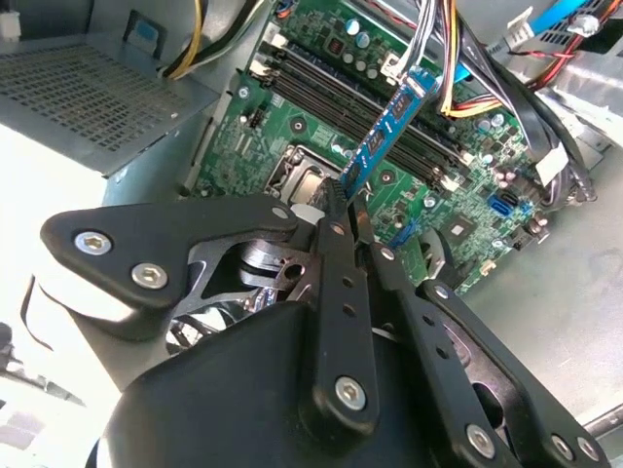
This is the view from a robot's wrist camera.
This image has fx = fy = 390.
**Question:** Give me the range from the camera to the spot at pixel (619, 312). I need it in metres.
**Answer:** 0.210m

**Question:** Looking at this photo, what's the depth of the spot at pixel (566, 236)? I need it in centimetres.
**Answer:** 26.8cm

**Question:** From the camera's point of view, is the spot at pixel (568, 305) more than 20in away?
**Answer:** No

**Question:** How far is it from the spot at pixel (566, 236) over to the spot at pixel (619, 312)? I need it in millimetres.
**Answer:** 71mm

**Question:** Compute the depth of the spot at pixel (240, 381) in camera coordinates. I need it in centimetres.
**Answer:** 6.7cm

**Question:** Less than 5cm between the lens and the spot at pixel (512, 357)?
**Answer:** No

